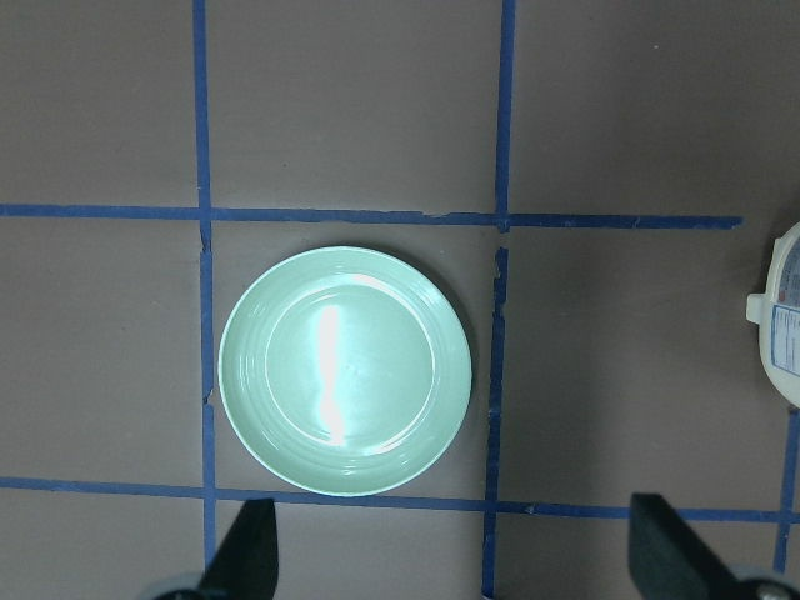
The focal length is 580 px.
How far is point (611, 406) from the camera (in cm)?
47.6
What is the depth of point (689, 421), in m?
0.474
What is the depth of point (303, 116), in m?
0.459
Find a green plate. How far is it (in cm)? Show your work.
Pixel: (345, 370)
Edge pixels: (218, 371), (471, 371)
Size in pixels = 471 − 218 = 253 px
Physical size ≈ 20.3 cm
Depth = focal length × physical size / size in pixels = 580 × 20.3 / 253 = 46.5 cm
